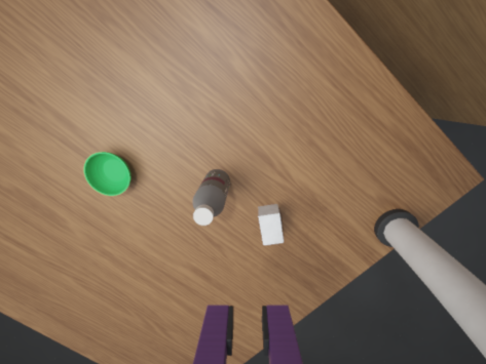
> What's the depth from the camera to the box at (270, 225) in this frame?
Approximately 536 mm.
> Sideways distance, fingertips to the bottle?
60 mm left.
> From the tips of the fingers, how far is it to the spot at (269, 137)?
Approximately 443 mm.
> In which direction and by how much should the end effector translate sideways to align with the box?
49 mm right.
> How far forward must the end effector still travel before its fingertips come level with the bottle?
Approximately 305 mm.
